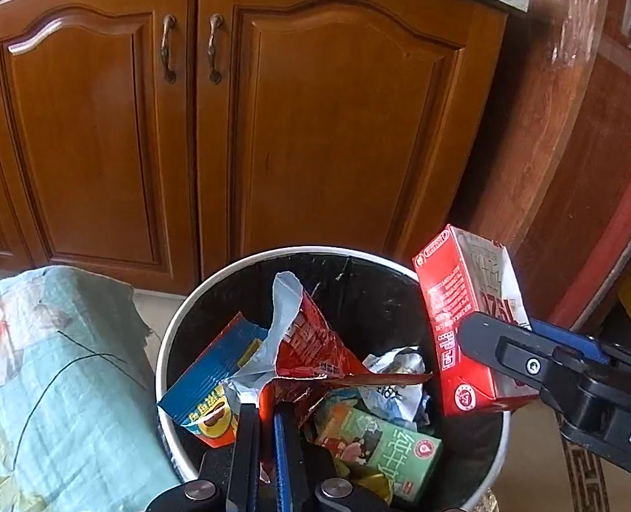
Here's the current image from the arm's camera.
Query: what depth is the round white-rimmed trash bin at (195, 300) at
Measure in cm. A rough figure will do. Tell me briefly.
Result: Around 22 cm.
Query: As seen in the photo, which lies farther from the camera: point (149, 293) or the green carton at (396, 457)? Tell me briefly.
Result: I think point (149, 293).
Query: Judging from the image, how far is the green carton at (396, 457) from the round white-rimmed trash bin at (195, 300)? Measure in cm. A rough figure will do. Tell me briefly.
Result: Just about 16 cm.
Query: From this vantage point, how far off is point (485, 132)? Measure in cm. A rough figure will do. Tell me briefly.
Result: The camera is 68 cm from point (485, 132).
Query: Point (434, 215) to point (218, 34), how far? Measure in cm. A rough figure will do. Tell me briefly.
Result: 47 cm
